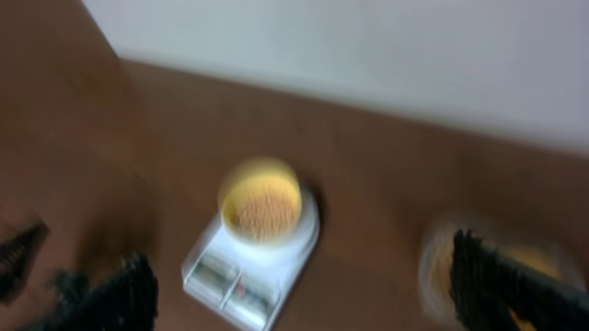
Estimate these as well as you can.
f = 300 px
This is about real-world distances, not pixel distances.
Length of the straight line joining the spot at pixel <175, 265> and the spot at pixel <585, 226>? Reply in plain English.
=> The spot at pixel <585, 226> lies at a distance from the spot at pixel <175, 265> of about 25 inches.
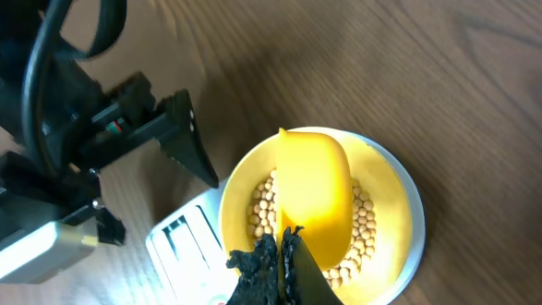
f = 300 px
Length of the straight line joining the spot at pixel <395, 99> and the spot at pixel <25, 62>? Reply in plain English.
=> The spot at pixel <25, 62> lies at a distance from the spot at pixel <395, 99> of about 11 inches.
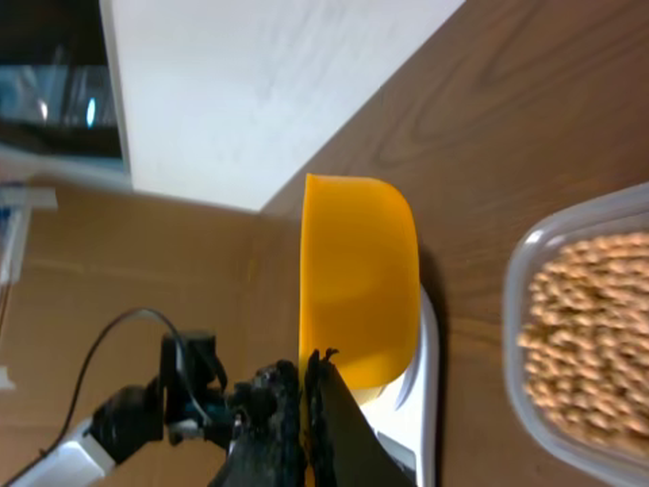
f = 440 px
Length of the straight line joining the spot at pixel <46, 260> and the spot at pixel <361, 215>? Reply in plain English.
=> The spot at pixel <361, 215> lies at a distance from the spot at pixel <46, 260> of about 46 inches.
